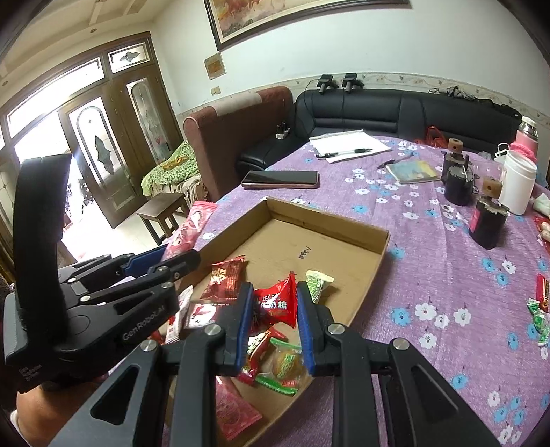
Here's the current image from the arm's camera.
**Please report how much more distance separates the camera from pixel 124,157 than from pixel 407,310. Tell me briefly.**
Looks like 2.17 m.

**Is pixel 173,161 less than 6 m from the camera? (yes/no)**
Yes.

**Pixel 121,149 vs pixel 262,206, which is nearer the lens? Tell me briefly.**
Should be pixel 262,206.

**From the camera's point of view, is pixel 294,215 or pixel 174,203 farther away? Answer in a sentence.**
That's pixel 174,203.

